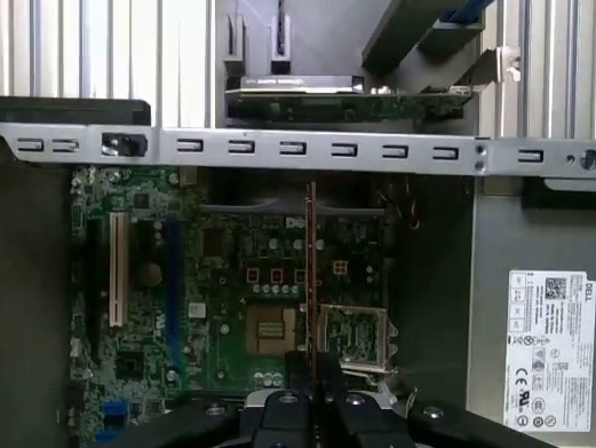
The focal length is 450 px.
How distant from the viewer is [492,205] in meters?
0.215

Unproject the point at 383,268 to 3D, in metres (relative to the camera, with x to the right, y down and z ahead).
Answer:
(0.067, 0.035, 0.358)

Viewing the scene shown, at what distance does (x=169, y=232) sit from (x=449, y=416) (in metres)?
0.278

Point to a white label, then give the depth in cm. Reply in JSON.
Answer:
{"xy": [549, 348], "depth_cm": 21.9}

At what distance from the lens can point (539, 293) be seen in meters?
0.218

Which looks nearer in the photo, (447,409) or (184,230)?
(447,409)

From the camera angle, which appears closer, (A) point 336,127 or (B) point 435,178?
(B) point 435,178

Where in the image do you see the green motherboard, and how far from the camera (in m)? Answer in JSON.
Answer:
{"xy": [211, 290], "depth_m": 0.351}

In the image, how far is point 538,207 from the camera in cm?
21.0

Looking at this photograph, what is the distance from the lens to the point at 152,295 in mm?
349

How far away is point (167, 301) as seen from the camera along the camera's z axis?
1.140 feet

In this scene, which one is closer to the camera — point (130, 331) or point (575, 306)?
point (575, 306)

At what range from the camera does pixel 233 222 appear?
0.350 metres

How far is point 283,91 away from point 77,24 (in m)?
0.196

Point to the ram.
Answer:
(310,278)

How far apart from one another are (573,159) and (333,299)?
19.9 cm

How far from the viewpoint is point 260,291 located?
13.90 inches

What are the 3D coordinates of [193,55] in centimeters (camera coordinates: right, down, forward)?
(-8.3, -13.4, 35.8)

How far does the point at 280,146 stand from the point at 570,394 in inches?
7.17

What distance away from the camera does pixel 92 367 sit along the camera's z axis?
0.348 m
